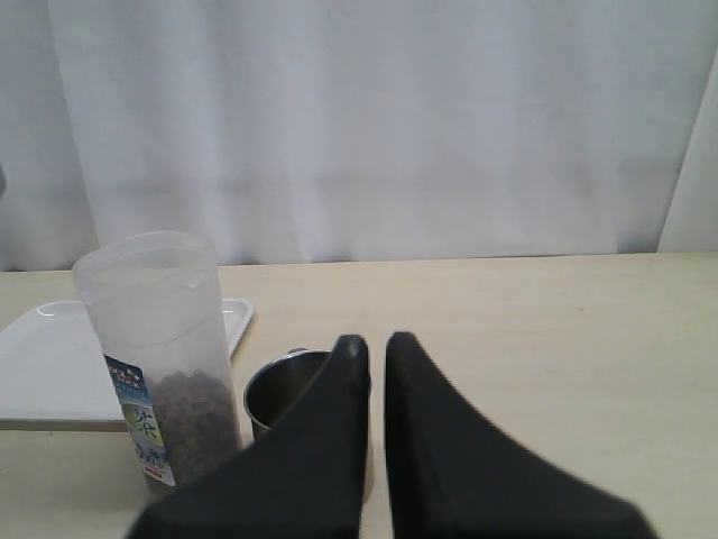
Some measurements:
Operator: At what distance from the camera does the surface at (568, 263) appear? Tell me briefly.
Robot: Depth: 69.2 cm.
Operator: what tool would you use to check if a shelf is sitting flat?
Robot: a spirit level
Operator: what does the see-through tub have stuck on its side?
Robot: it has a printed label with blue and some yellow-green on it.
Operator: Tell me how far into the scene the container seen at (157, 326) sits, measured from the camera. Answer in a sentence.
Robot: It's 32.2 cm away.
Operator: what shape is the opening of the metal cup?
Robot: it's round.
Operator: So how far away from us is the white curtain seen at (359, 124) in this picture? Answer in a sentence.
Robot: It's 65.3 cm away.
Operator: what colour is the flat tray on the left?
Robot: the tray is white.
